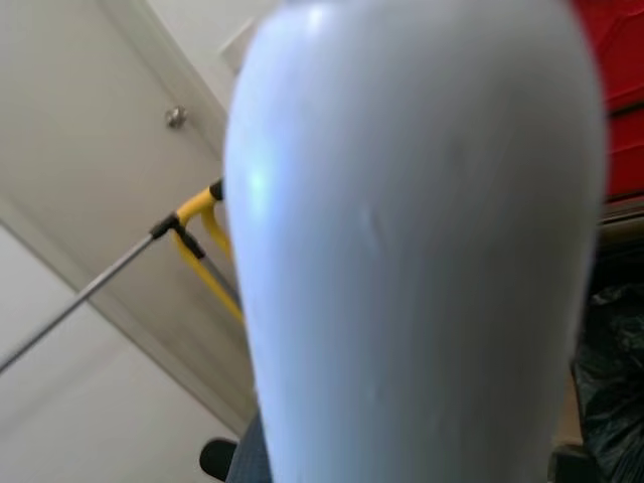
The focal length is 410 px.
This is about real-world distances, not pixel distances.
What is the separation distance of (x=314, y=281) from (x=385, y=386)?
2.4 centimetres

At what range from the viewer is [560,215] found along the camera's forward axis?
75mm

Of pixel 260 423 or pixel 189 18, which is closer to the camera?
pixel 260 423

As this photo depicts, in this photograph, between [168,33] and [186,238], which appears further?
[168,33]

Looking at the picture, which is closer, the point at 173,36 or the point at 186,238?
the point at 186,238

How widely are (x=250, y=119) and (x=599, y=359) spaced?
2.415 feet

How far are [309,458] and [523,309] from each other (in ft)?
0.160

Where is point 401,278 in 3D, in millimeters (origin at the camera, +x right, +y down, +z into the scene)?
(13, 7, 66)

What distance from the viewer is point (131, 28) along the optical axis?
1031 millimetres

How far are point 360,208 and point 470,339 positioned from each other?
0.034 metres

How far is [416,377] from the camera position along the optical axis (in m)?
0.069

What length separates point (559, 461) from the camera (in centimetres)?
7.2

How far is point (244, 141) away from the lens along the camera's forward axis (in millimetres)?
84

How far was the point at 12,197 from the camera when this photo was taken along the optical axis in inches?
31.41

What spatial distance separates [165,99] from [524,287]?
1.198 meters

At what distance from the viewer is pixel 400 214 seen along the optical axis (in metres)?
0.059

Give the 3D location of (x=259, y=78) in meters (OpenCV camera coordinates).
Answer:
(-0.015, -0.038, 0.095)

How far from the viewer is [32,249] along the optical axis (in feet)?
2.647

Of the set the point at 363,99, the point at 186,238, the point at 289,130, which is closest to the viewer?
the point at 363,99

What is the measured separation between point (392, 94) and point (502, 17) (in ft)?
0.167

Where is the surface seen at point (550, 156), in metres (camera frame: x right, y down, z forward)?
(0.036, -0.013, 0.063)

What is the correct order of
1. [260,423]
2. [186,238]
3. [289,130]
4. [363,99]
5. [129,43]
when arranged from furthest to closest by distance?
1. [129,43]
2. [186,238]
3. [260,423]
4. [289,130]
5. [363,99]

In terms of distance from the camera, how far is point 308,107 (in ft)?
0.241
